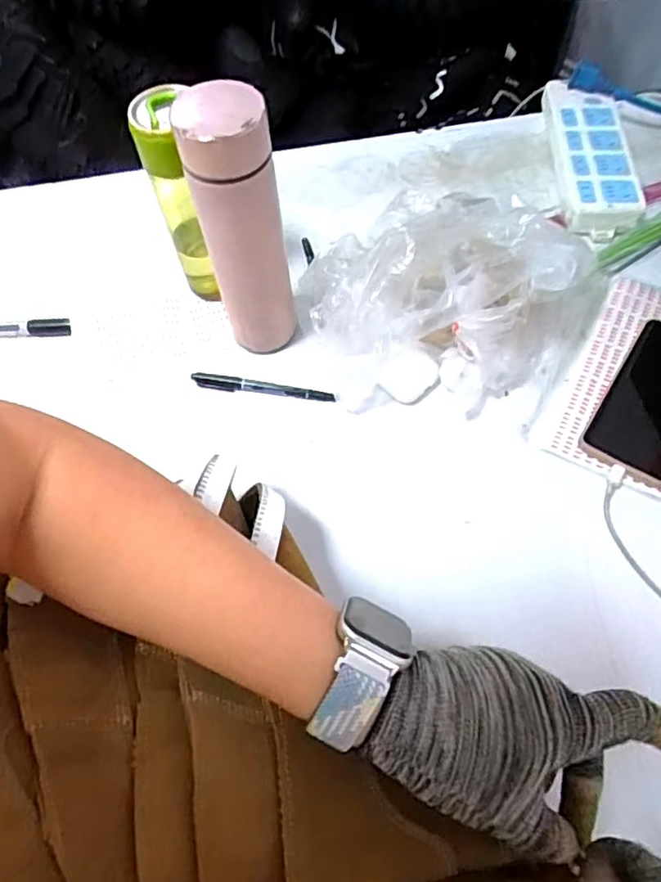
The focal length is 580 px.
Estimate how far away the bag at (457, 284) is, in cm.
52.2
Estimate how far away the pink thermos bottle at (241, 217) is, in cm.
45.6
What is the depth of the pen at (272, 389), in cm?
54.6
